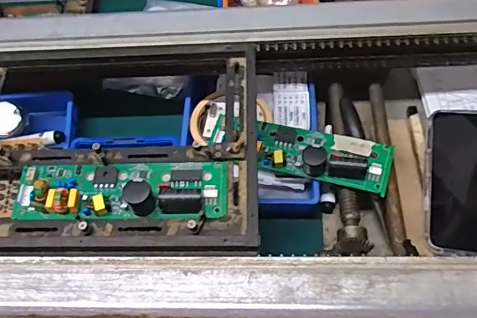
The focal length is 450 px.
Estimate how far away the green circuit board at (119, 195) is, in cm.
39.1
